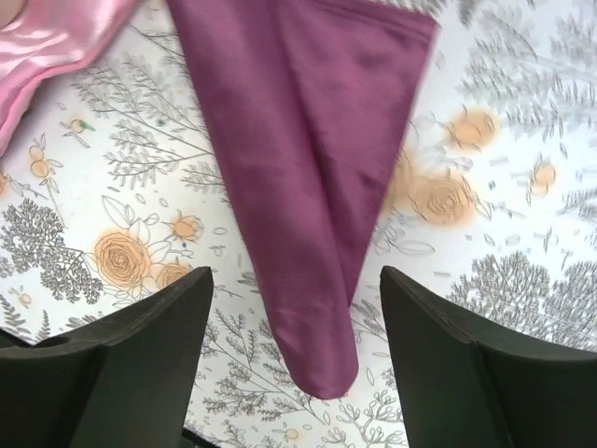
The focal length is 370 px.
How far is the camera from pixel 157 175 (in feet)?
0.733

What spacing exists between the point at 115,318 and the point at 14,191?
0.215 m

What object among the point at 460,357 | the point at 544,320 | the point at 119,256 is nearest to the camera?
the point at 460,357

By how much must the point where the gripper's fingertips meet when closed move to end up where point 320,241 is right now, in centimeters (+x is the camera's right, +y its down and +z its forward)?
(1.2, -1.2, 3.9)

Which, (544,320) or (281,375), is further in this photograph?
(281,375)

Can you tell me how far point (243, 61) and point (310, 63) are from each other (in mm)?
37

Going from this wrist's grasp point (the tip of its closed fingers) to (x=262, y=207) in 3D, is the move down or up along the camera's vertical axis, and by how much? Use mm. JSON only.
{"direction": "up", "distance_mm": 30}

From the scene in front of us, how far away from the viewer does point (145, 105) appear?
21.2 centimetres

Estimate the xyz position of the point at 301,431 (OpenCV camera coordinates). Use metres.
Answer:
(0.002, 0.148, 0.264)

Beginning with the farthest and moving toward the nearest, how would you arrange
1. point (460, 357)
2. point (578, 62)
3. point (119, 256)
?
point (119, 256) → point (578, 62) → point (460, 357)

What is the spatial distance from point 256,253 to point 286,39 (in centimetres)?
11.3

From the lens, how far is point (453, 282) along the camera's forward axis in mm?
214

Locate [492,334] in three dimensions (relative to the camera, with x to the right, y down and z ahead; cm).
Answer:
(4.3, 2.3, 8.0)

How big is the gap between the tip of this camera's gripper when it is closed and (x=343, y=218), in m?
0.068

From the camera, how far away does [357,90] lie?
7.53 inches

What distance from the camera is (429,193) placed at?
20.1 centimetres

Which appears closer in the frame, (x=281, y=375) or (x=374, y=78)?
(x=374, y=78)

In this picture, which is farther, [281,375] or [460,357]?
[281,375]

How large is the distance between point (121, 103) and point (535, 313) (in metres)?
0.272

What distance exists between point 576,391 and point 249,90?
0.544 ft

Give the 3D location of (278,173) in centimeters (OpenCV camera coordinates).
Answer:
(-1.0, -2.7, 18.2)

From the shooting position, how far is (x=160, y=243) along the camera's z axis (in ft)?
0.776

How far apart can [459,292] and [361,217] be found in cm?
7.4

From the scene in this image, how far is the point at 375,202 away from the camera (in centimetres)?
20.4

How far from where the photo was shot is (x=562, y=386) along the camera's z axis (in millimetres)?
48

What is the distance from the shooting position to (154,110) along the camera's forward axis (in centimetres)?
21.2

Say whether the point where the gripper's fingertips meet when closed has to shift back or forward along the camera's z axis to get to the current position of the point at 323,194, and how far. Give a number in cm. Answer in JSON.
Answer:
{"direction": "forward", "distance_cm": 4.1}
